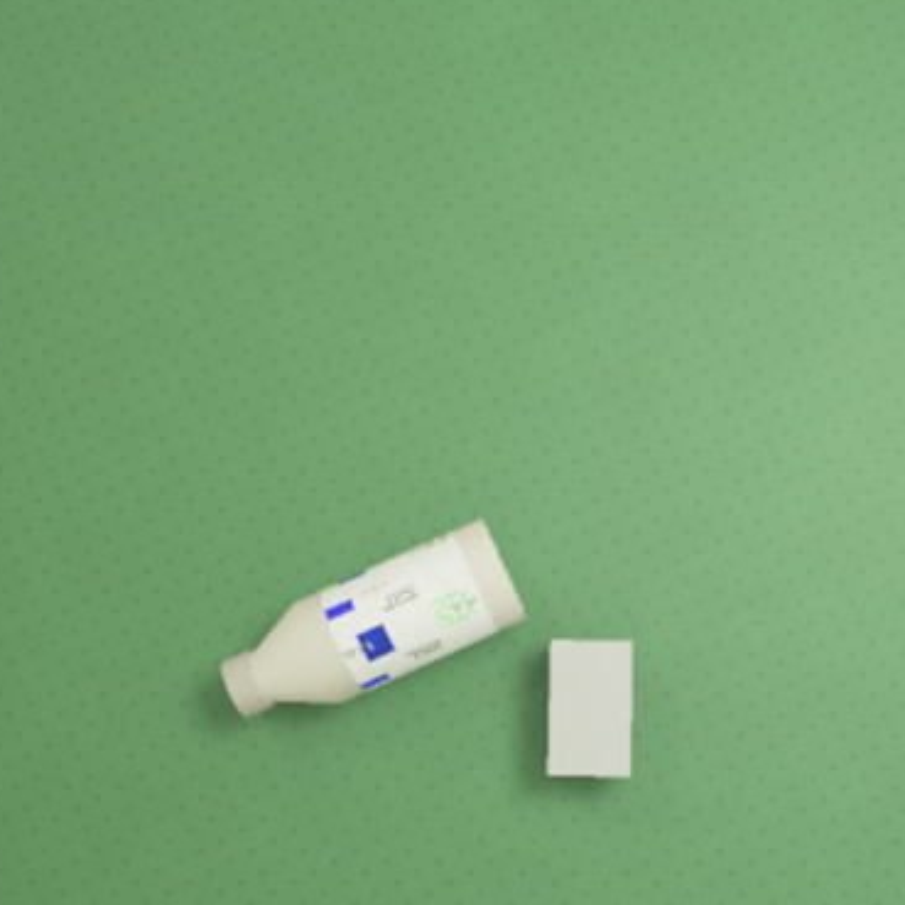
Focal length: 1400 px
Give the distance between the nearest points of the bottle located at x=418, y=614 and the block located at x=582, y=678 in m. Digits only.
0.017

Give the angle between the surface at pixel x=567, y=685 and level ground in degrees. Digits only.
0

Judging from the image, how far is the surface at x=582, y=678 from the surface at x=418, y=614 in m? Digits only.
0.085

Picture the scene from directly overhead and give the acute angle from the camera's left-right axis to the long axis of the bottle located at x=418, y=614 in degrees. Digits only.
24

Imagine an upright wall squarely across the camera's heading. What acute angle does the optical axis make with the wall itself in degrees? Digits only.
11

